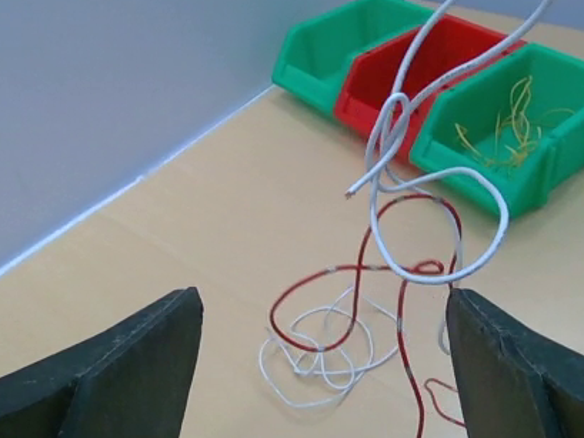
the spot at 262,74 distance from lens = 72.5 centimetres
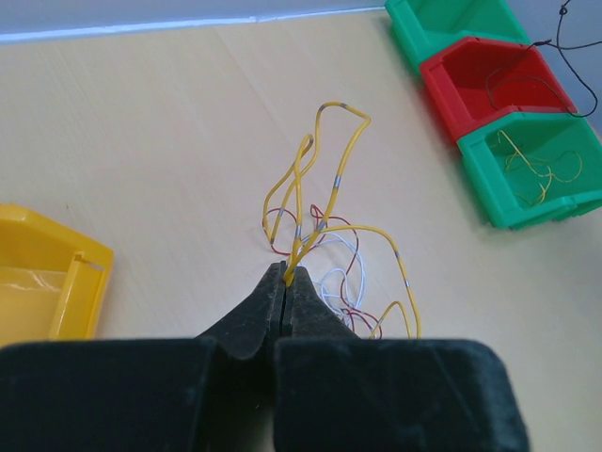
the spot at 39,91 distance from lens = 30.6 centimetres
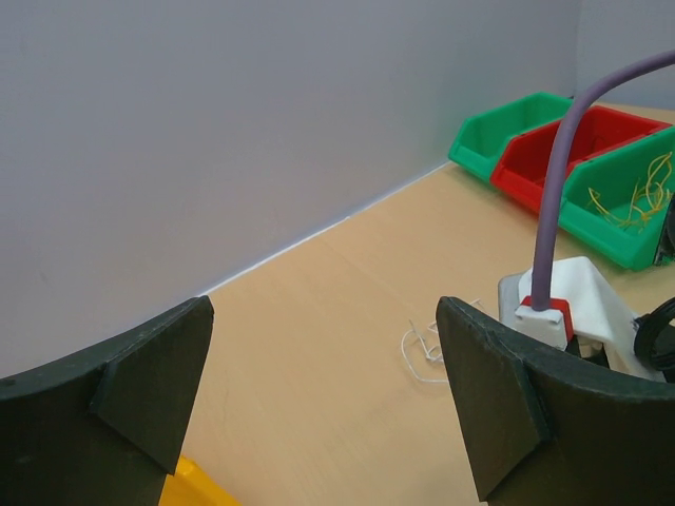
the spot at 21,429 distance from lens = 6.2 centimetres
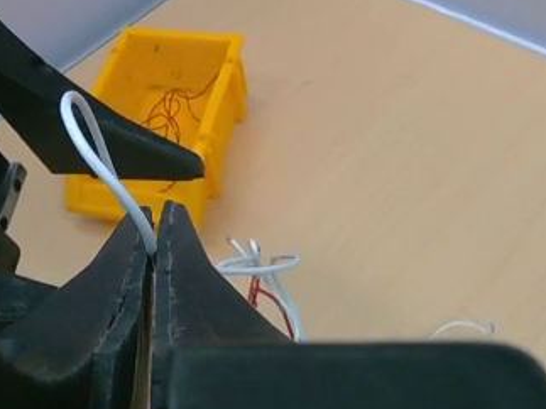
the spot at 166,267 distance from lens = 10.5 centimetres
